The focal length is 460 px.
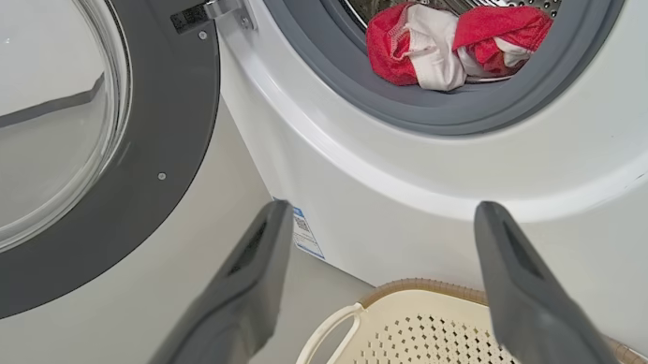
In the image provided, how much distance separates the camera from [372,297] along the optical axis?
1.580 feet

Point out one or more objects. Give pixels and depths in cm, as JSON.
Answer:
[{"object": "clothes", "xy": [457, 46], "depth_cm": 41.4}, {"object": "basket", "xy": [369, 298], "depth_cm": 48.1}]

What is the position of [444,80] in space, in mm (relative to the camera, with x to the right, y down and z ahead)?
(112, -95, 422)

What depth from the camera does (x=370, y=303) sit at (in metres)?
0.48

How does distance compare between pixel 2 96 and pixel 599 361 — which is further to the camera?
pixel 2 96

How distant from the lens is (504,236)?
0.294ft

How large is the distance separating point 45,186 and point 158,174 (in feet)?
0.34

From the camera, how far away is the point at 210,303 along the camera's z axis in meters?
0.08

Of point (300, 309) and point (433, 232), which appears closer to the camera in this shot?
point (433, 232)

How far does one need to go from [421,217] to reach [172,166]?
270 mm

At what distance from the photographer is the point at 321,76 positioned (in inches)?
18.42

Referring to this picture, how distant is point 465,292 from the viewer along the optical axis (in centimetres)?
45.0

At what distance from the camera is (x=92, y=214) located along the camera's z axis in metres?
0.49

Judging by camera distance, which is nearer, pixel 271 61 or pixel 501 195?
pixel 501 195

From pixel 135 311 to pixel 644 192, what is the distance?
750 mm

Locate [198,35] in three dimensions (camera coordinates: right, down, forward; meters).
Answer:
(-0.125, -0.147, 0.471)

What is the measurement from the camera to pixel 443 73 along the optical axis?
423mm

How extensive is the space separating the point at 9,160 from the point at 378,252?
1.283 ft
